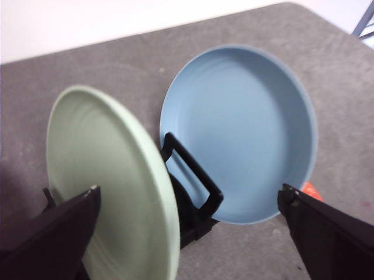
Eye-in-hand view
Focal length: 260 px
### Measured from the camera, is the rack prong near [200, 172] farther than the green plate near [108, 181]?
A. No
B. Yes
B

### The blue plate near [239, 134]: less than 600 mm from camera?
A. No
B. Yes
B

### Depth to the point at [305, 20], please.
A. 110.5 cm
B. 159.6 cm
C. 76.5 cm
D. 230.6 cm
C

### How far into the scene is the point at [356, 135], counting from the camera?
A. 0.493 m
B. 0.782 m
A

